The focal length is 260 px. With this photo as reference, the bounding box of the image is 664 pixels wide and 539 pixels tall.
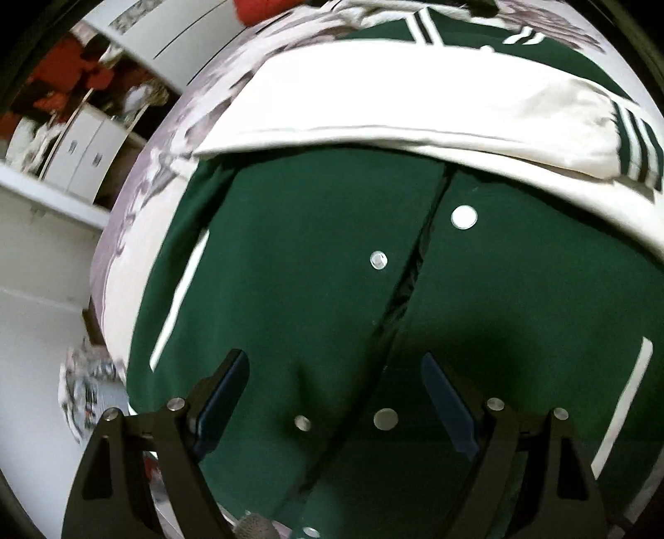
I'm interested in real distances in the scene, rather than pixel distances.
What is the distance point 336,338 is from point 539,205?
0.516ft

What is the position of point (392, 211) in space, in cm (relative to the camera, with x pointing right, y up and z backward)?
(3.7, 4.4, -15.3)

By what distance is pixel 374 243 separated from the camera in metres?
0.153

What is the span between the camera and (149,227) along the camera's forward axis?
0.987ft

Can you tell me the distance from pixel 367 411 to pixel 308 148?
195 mm

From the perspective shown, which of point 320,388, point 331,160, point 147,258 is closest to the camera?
point 320,388

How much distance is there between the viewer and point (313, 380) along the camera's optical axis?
0.144 meters

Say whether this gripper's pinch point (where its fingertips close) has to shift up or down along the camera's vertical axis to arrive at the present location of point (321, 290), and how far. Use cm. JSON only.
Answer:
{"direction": "up", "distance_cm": 3.0}

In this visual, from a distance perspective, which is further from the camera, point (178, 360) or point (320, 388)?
point (178, 360)

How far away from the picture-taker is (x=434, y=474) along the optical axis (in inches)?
4.04

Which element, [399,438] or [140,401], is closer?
[399,438]

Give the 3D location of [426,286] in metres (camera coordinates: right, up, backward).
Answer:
(0.052, -0.002, -0.136)

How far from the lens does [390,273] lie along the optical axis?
0.144m

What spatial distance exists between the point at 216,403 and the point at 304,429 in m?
0.080

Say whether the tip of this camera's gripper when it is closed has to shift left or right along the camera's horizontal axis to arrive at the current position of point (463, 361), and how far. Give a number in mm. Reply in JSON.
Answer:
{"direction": "right", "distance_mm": 68}

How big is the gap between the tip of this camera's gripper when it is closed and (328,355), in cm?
1.8

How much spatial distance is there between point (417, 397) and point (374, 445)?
3.7 centimetres

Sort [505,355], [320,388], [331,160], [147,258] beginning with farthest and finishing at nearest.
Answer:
[147,258]
[331,160]
[320,388]
[505,355]

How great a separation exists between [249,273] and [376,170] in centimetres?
11.8

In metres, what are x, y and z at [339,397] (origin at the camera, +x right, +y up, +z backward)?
(0.003, -0.066, -0.135)

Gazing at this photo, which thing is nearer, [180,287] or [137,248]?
[180,287]

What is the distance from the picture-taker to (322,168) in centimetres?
17.9

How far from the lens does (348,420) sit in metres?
0.130

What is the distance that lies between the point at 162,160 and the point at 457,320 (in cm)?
46.0

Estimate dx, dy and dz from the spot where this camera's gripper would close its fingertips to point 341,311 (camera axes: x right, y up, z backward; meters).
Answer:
(0.004, 0.017, -0.020)

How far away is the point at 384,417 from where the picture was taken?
0.406ft

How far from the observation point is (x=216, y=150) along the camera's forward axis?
192 millimetres
